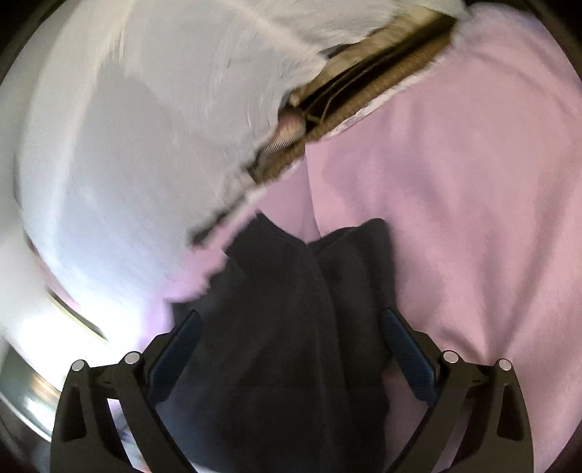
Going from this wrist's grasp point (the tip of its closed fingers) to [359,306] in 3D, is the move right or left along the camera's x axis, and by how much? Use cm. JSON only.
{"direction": "right", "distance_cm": 3.5}

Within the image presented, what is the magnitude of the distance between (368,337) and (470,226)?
81 mm

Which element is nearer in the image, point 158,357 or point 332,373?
point 158,357

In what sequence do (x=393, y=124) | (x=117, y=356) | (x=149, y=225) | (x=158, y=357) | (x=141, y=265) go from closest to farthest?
(x=158, y=357) → (x=393, y=124) → (x=149, y=225) → (x=141, y=265) → (x=117, y=356)

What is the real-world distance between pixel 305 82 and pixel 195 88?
0.726 feet

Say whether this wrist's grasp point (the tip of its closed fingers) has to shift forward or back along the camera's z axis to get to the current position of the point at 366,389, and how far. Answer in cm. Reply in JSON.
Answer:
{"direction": "back", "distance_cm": 4.1}

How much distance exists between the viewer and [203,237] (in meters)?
0.597

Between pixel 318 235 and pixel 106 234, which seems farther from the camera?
pixel 106 234

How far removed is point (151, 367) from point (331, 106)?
0.463 m

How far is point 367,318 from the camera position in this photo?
0.360 ft

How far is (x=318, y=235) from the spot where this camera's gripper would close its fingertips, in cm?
7.9

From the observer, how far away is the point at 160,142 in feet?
1.391

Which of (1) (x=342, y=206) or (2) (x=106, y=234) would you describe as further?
(2) (x=106, y=234)

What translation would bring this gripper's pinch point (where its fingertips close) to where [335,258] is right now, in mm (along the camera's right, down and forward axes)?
(25, -29, 10)

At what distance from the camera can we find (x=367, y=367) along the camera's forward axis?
0.095 m

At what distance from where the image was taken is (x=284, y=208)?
262 mm

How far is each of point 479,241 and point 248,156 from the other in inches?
17.38

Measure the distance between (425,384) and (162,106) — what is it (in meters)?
0.583

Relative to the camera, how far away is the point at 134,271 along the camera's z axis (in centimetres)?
66.6

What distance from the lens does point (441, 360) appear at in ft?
0.207

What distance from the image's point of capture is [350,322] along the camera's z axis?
111mm

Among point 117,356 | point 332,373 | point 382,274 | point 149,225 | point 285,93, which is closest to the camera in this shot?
point 332,373

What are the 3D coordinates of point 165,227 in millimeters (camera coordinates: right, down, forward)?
(-370, -54, 577)

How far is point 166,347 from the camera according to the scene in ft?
0.247

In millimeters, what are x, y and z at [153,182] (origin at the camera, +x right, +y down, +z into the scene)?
(-370, -168, 496)

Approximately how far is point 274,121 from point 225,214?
0.261 m

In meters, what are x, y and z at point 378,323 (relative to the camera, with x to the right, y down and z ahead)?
(0.044, 0.040, 0.107)
